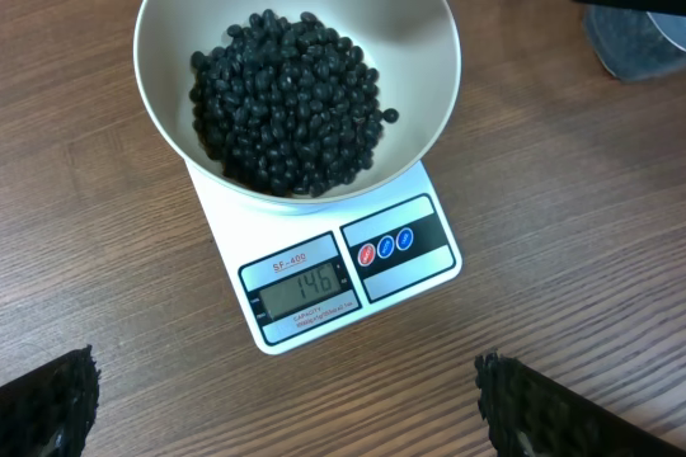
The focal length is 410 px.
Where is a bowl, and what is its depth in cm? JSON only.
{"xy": [403, 31], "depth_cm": 25.2}
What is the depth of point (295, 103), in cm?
24.6
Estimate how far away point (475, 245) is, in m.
0.305
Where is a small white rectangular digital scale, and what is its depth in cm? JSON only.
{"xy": [327, 265], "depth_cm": 27.4}
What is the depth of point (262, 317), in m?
0.267
